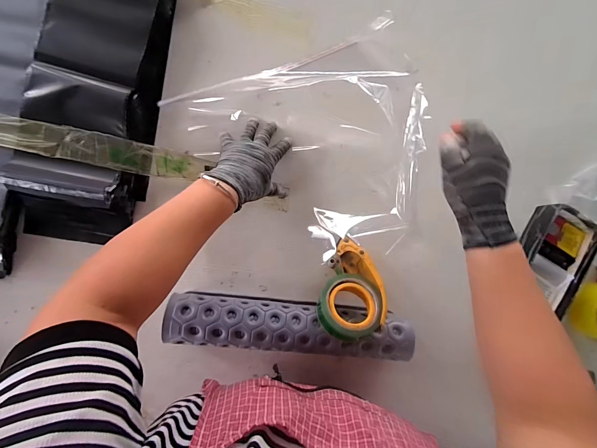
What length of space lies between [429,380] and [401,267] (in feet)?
0.800

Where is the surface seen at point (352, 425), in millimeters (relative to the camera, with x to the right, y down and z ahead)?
(58, 215, 312)

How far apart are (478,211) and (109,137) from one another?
0.541 metres

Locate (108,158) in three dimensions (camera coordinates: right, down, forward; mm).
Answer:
(-302, -104, 464)

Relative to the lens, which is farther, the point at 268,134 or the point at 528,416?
the point at 268,134

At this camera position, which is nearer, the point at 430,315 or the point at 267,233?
the point at 267,233

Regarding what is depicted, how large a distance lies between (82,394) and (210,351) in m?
0.313

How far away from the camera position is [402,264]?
56.4 centimetres

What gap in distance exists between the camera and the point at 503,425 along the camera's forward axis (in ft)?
1.081

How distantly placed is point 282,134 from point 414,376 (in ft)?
1.836

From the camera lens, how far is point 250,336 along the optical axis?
0.446m

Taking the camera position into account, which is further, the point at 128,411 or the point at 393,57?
the point at 393,57

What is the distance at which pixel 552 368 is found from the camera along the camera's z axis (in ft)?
0.983

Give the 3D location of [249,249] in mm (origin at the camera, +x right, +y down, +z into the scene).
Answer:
(-87, 45, 521)

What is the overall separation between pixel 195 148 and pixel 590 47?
0.860m

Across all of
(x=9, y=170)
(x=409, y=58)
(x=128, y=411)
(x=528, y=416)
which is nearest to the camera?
(x=128, y=411)

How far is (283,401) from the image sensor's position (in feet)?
1.047

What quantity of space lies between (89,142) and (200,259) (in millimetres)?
252

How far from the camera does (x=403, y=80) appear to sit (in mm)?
568

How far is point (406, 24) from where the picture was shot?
560 mm

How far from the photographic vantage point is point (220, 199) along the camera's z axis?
382 mm

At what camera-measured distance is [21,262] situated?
1.580 ft

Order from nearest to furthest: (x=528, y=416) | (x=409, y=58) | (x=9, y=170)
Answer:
(x=528, y=416), (x=9, y=170), (x=409, y=58)
